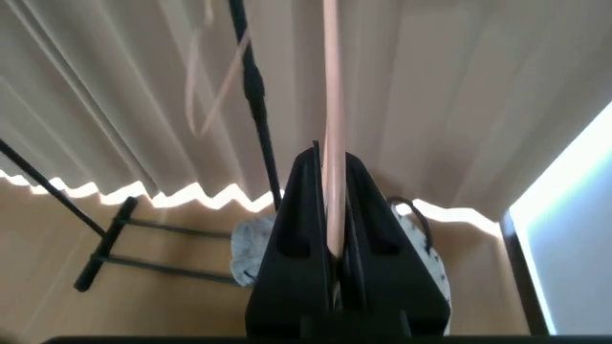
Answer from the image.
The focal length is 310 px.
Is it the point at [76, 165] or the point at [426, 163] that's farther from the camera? I think the point at [76, 165].
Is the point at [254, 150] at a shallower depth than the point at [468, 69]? no
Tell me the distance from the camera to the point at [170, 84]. Maybe 33.5 in.
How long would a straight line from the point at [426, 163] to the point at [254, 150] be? 22.2 in
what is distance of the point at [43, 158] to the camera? Looks like 44.9 in.
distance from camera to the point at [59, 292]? I'd estimate 42.0 in.
